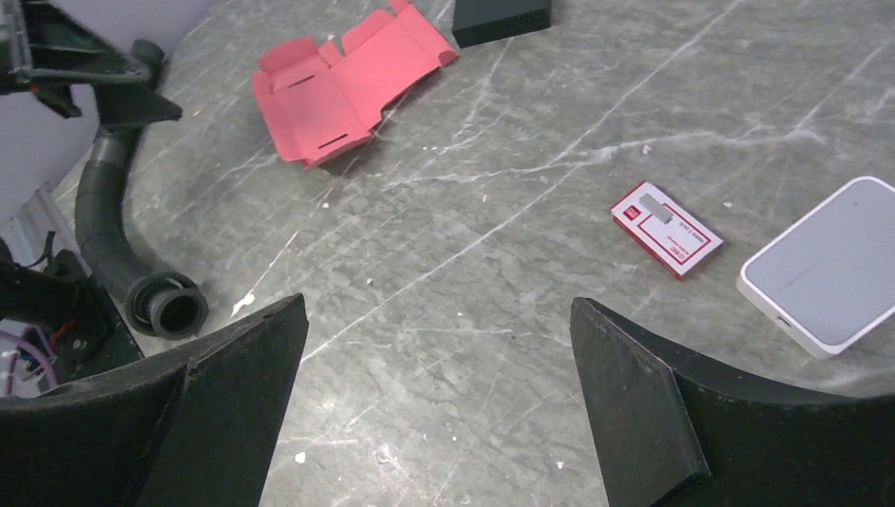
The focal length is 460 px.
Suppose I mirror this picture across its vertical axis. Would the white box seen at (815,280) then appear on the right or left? left
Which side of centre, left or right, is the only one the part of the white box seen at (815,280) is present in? right
